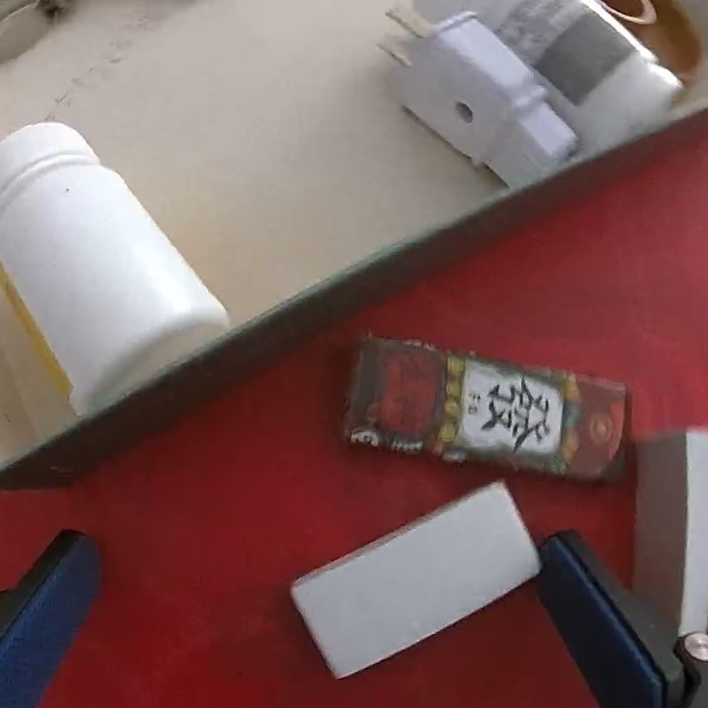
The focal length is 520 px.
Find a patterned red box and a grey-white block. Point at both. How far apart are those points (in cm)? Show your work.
Patterned red box: at (489, 420), depth ≈ 10.4 cm
Grey-white block: at (676, 530), depth ≈ 9.3 cm
Difference across the image ≈ 5.1 cm
Depth difference = 10.4 − 9.3 = 1.1 cm
Straight-line distance = √(difference across the image² + depth difference²) = √(5.1² + 1.1²) = 5.2 cm
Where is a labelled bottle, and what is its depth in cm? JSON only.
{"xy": [544, 19], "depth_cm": 9.1}
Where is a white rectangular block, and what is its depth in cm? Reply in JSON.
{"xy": [416, 576], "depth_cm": 9.8}
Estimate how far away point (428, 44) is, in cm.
9.6
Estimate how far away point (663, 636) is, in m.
0.066
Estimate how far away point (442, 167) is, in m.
0.122
